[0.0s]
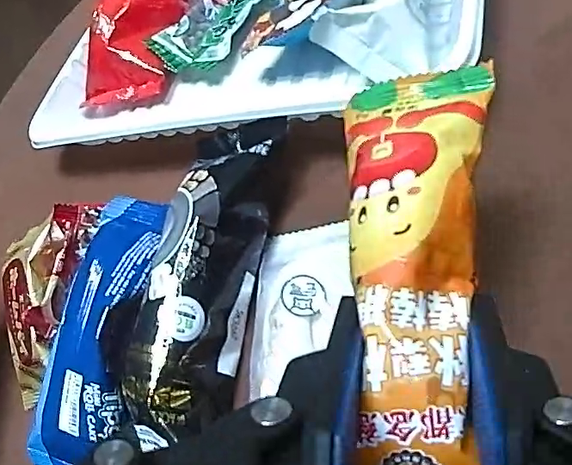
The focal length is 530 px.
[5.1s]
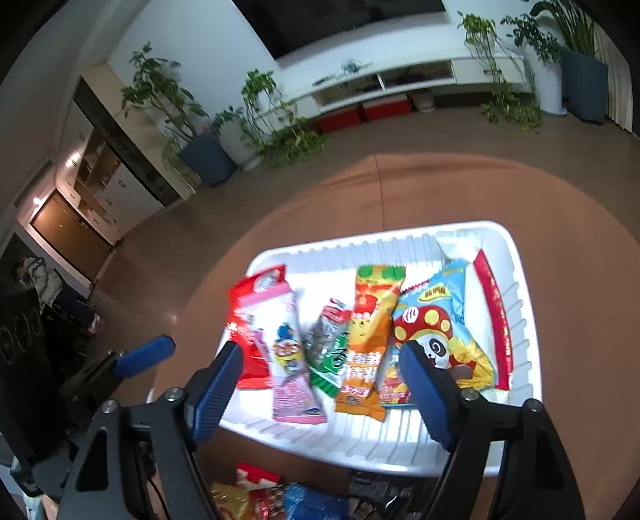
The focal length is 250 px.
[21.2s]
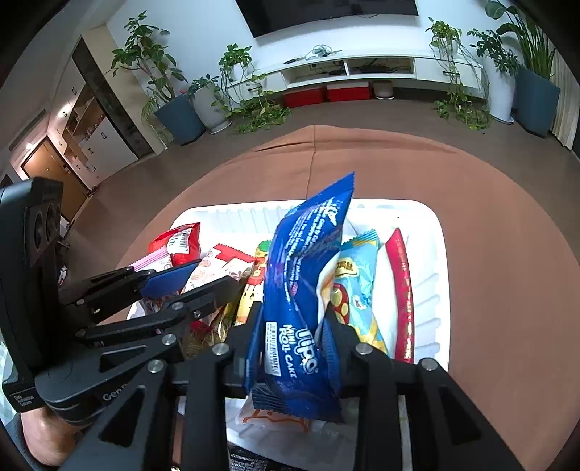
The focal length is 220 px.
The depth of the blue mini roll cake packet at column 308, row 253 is 8.8 centimetres.
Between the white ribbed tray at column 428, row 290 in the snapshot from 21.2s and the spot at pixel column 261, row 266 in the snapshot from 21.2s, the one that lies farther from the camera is the spot at pixel column 261, row 266 in the snapshot from 21.2s.
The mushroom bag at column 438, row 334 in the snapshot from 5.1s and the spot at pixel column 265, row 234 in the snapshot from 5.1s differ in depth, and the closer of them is the mushroom bag at column 438, row 334 in the snapshot from 5.1s.
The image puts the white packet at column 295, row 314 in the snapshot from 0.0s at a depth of 18.1 centimetres.
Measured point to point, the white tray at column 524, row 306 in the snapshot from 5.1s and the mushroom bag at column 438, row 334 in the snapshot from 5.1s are 7.2 centimetres apart.
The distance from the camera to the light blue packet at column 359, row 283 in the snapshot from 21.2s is 11.6 centimetres.
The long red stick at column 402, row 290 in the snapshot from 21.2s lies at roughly 10.8 centimetres from the camera.
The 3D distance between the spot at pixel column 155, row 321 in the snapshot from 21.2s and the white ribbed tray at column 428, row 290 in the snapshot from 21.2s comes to 15.0 centimetres.
